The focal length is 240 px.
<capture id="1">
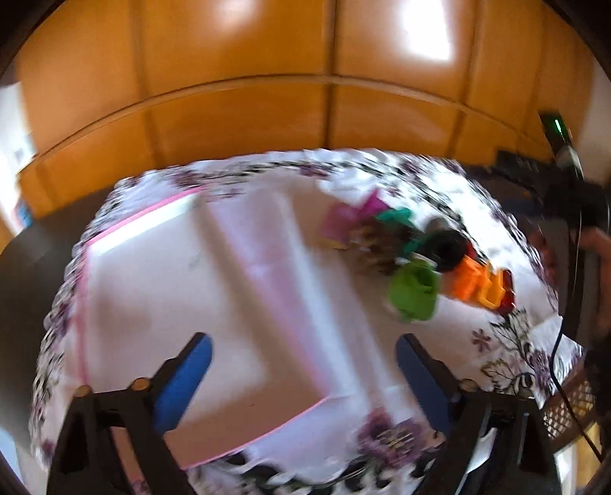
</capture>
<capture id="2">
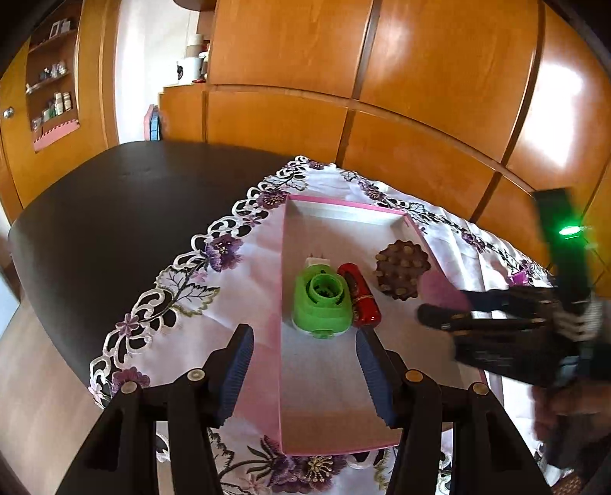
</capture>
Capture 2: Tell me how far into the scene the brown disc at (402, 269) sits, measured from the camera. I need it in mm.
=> It's 227 millimeters away.
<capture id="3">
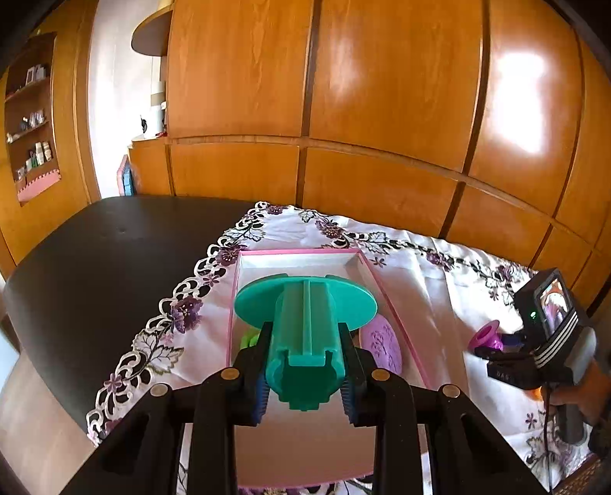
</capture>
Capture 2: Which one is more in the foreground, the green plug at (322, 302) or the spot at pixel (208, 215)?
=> That would be the green plug at (322, 302).
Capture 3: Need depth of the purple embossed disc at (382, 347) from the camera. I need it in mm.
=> It's about 205 millimeters away.
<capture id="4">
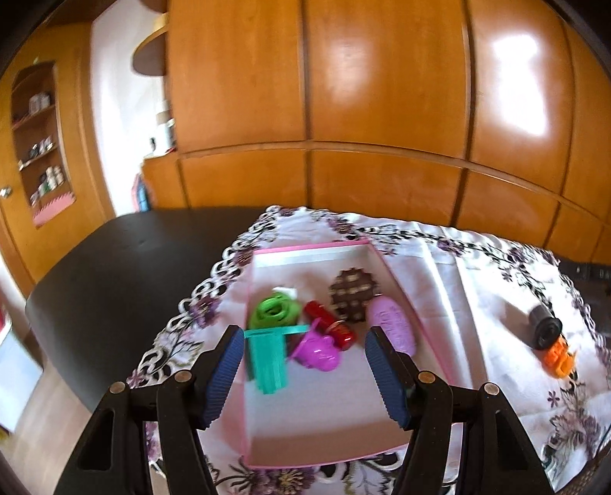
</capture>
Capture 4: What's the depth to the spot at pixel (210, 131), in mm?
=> Estimated at 533 millimeters.
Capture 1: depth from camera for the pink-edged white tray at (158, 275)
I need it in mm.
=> Roughly 224 millimeters.
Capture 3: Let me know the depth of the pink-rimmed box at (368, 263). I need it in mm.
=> Looks like 340 millimeters.
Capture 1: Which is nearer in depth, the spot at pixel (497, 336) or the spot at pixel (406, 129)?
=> The spot at pixel (497, 336) is closest.
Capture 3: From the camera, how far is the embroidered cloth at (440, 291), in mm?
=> 348 millimeters.
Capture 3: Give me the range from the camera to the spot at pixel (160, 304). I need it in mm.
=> I'd say 272 millimeters.
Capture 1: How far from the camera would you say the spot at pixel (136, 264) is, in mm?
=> Estimated at 233 millimeters.
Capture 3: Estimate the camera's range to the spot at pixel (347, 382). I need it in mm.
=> 72 millimeters or so.
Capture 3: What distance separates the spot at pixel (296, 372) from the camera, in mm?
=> I'd say 79 millimeters.
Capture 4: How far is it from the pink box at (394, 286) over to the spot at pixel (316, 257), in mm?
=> 133 millimeters
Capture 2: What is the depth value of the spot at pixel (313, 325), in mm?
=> The camera is 178 millimeters from the spot at pixel (313, 325).
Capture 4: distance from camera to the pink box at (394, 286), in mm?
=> 289 millimeters or so.
